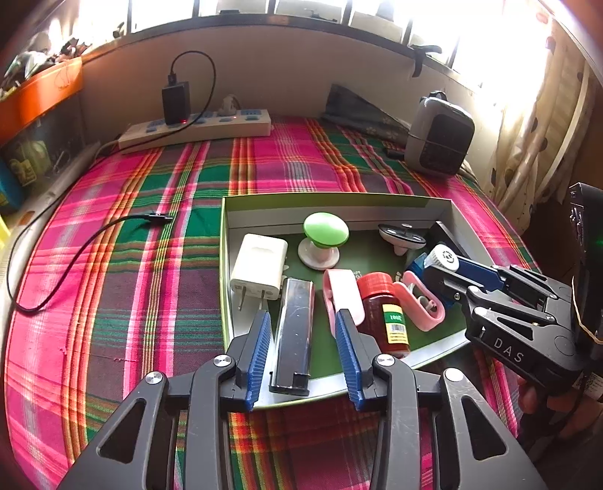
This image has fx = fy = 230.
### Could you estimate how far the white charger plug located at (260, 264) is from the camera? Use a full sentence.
The white charger plug located at (260, 264) sits 15.0 centimeters from the camera.

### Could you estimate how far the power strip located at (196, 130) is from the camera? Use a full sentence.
The power strip located at (196, 130) sits 28.9 centimeters from the camera.

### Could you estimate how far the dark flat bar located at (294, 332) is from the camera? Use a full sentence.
The dark flat bar located at (294, 332) sits 13.4 centimeters from the camera.

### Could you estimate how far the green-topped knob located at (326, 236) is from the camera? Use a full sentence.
The green-topped knob located at (326, 236) sits 16.2 centimeters from the camera.

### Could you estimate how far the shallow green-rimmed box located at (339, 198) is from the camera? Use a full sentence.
The shallow green-rimmed box located at (339, 198) sits 19.4 centimeters from the camera.

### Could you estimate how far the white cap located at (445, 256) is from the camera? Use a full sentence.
The white cap located at (445, 256) sits 16.3 centimeters from the camera.

